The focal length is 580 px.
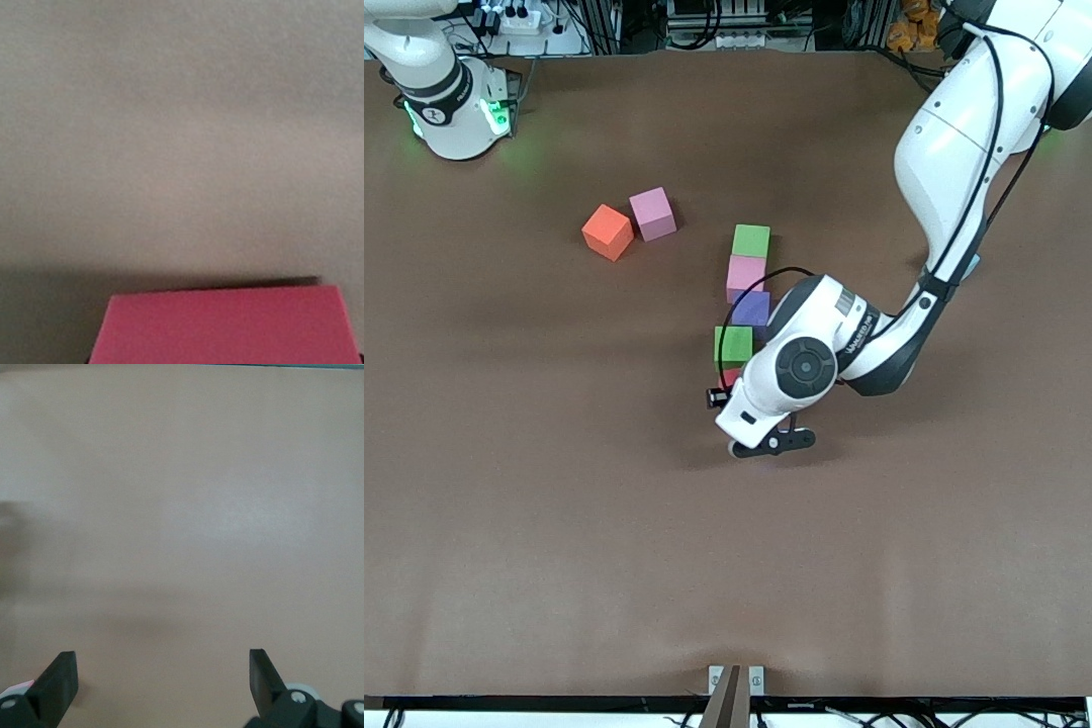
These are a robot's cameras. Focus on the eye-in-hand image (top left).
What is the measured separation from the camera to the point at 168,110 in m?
0.14

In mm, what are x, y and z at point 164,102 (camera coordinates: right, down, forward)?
(-4, -18, 136)

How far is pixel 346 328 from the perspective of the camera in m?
0.13

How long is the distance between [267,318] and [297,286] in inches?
0.77

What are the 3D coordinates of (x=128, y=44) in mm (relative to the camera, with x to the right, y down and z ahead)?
(-12, -31, 131)

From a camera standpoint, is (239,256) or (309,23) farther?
(239,256)

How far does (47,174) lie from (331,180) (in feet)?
0.23

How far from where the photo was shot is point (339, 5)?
0.421ft

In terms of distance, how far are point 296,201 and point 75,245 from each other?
56 millimetres

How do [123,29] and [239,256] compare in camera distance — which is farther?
[239,256]

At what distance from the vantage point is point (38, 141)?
0.14 meters

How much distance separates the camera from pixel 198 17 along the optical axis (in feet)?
0.42

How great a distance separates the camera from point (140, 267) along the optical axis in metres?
0.15

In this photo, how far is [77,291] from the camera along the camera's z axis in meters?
0.15

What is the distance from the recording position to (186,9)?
12.8 cm

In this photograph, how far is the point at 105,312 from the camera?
0.512 feet

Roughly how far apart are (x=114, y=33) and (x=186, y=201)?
0.04 m

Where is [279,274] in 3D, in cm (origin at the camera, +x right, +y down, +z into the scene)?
(2.6, 2.5, 15.4)

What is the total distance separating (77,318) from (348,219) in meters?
0.07

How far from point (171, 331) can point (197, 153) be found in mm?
42
